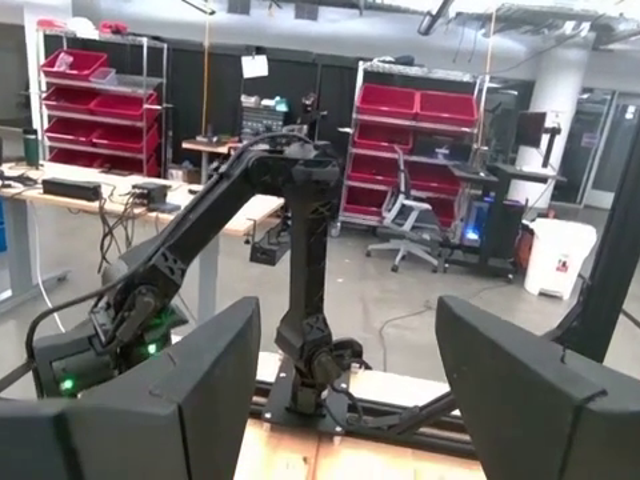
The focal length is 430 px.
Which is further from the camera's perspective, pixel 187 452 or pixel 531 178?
pixel 531 178

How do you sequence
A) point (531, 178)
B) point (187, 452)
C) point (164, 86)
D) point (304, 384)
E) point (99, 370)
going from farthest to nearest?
point (164, 86), point (531, 178), point (304, 384), point (99, 370), point (187, 452)

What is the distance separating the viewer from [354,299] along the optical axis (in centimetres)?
320.1

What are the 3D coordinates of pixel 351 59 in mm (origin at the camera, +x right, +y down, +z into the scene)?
(328, -1899, 4547)

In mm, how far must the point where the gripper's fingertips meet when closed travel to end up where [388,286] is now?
3451

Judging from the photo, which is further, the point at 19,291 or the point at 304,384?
the point at 19,291

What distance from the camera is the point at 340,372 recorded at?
2.113ft

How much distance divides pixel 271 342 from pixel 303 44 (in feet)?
11.766

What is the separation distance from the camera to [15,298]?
2502 mm

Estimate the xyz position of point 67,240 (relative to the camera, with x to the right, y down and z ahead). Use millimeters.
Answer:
(-2087, 6, 3506)

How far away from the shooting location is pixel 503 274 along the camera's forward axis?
3904 mm

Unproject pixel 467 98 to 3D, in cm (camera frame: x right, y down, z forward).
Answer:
(143.8, -138.6, 423.4)

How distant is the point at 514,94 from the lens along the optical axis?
14.531 feet

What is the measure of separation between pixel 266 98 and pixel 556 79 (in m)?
3.067

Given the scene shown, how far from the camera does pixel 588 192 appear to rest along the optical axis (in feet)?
15.393

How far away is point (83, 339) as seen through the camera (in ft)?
1.398

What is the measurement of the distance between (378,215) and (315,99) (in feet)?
4.535

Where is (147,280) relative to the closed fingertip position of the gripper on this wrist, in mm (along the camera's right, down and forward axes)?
(-187, 22, 333)

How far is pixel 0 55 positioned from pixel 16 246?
12.080 feet

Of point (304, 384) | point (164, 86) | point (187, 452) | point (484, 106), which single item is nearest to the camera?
point (187, 452)

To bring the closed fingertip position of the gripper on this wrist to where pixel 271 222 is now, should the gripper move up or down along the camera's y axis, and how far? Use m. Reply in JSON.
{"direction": "up", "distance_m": 0.112}

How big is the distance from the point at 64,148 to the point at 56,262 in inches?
80.41

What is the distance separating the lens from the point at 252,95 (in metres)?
4.750

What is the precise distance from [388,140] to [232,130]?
1.723 meters

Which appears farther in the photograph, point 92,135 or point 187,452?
point 92,135

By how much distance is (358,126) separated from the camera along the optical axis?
437.6 centimetres

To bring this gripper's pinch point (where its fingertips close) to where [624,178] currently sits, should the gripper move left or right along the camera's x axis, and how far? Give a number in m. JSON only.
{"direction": "right", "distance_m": 0.353}
